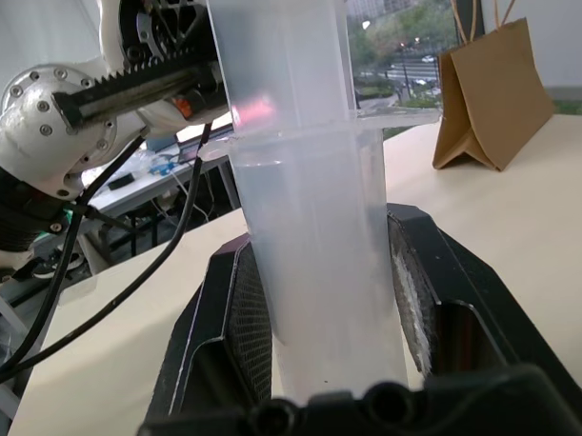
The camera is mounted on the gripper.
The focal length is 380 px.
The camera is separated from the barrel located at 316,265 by 8.3 centimeters.
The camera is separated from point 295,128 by 7.9 centimeters.
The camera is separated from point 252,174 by 8.3 centimeters.
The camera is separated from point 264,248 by 8.7 centimeters.
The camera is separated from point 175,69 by 12.2 centimeters.
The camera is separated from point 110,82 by 11.3 centimeters.
